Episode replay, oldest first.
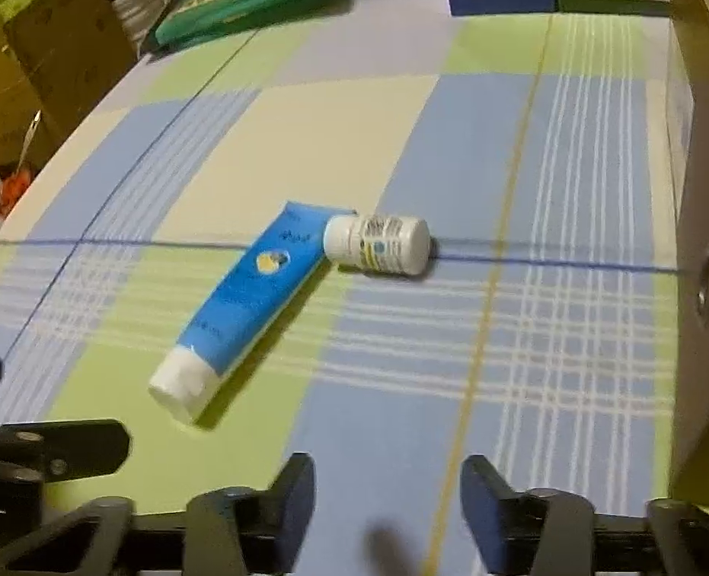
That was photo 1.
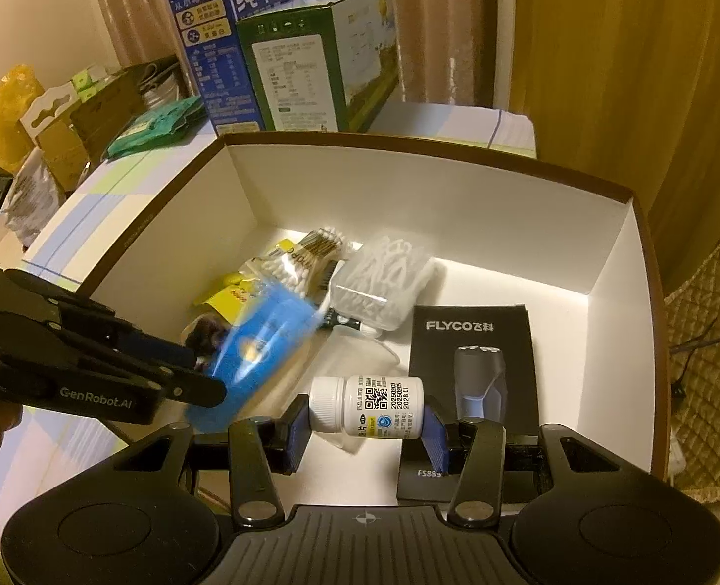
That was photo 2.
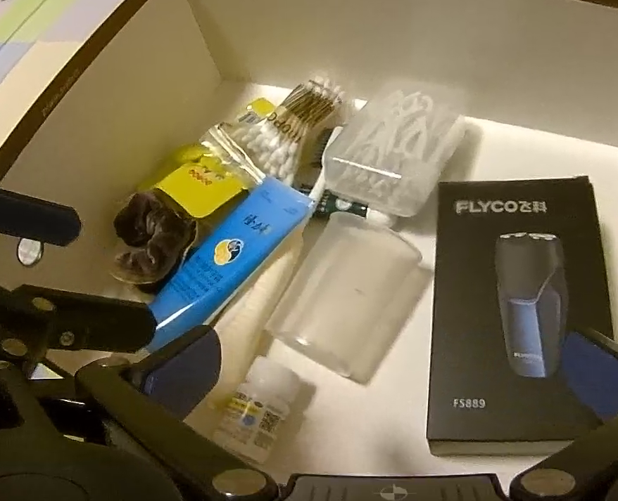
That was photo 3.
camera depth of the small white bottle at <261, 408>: 24 cm
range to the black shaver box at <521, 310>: 21 cm
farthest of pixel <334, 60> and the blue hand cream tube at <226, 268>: pixel <334, 60>
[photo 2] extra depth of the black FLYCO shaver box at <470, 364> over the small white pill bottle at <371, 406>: 8 cm
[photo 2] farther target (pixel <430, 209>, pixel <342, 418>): pixel <430, 209>
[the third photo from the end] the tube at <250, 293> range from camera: 27 cm
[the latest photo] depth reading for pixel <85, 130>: 28 cm
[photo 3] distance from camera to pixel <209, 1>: 32 cm
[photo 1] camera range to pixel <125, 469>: 24 cm
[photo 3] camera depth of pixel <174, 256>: 29 cm
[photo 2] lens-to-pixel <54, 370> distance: 10 cm
